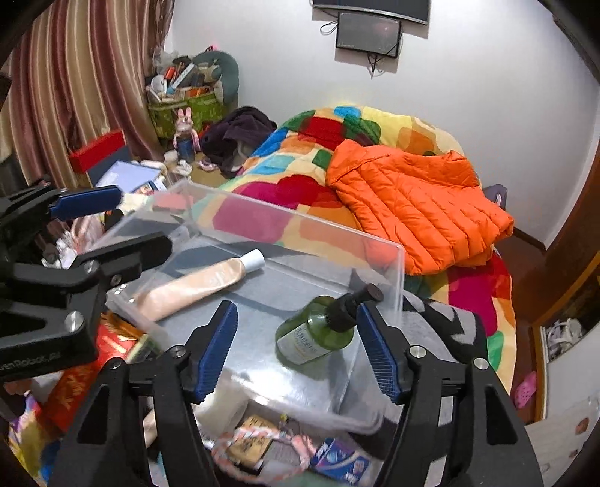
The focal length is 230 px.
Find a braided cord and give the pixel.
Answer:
[259, 438]

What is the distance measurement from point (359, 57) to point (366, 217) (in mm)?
1401

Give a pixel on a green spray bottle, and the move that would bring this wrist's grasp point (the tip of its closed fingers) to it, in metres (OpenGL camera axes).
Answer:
(319,333), offset (0.015, -0.018, -0.012)

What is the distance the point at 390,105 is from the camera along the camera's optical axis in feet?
4.128

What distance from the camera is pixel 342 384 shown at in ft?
0.563

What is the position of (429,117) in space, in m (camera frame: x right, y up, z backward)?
(0.919, 0.892, -1.189)

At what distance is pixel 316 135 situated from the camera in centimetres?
70.4

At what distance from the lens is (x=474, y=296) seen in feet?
1.251

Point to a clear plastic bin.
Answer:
(398, 259)

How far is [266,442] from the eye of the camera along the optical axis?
11.7cm

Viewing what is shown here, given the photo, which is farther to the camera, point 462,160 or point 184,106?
point 184,106

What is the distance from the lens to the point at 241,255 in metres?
0.271

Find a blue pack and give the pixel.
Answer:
(338, 461)

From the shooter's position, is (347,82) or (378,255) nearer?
(378,255)

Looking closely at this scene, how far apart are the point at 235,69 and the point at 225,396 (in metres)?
1.938

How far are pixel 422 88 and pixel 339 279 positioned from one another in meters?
1.573

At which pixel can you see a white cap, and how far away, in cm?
(253, 260), 24.7 cm

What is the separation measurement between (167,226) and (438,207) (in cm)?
47.3

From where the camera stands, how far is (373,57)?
3.446ft

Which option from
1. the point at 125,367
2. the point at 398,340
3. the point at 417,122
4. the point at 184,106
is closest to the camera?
the point at 125,367

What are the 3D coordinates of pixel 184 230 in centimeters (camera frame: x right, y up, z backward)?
(-14.1, 2.3, -27.3)

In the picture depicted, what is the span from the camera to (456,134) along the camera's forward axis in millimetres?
1171
